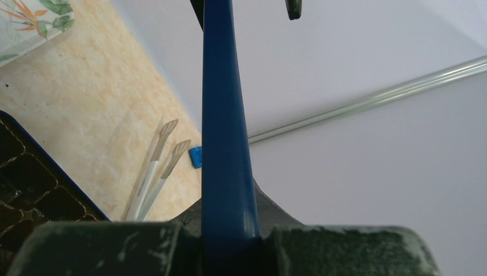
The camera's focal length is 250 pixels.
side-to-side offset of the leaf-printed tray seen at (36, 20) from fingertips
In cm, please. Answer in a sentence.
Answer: The TCP must translate sideways to align with the leaf-printed tray seen at (36, 20), by 28.3 centimeters to the left.
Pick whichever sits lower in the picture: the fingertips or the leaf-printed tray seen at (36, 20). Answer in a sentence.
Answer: In the picture, the fingertips appear lower than the leaf-printed tray seen at (36, 20).
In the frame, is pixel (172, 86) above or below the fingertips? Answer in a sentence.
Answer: In the frame, pixel (172, 86) is above the fingertips.
